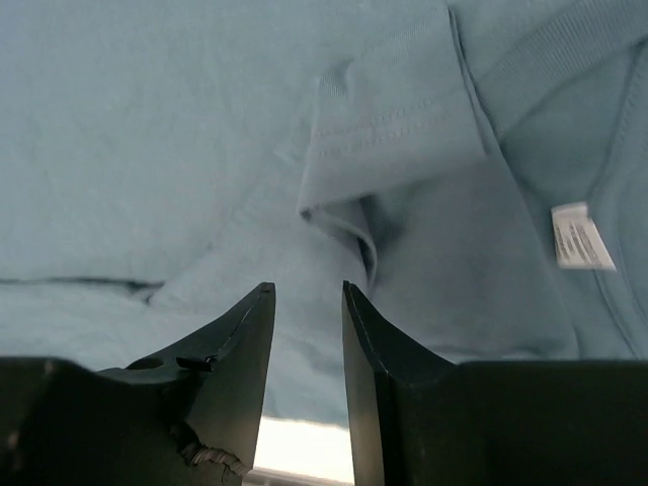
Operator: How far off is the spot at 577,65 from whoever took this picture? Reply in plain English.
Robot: Looks like 12.6 cm.
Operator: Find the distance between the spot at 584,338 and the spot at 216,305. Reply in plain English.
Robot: That's roughly 18.8 cm.
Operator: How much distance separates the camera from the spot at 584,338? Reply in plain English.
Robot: It's roughly 16.9 cm from the lens.
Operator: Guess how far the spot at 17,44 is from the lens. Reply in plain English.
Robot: It's about 19.5 cm away.
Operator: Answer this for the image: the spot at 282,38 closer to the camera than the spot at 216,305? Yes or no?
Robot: Yes.
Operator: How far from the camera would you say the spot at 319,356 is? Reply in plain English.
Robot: That's 22.8 cm.
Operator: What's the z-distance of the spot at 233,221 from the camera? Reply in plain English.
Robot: Depth: 20.6 cm.
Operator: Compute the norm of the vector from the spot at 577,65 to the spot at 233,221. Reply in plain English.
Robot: Estimated: 15.8 cm.
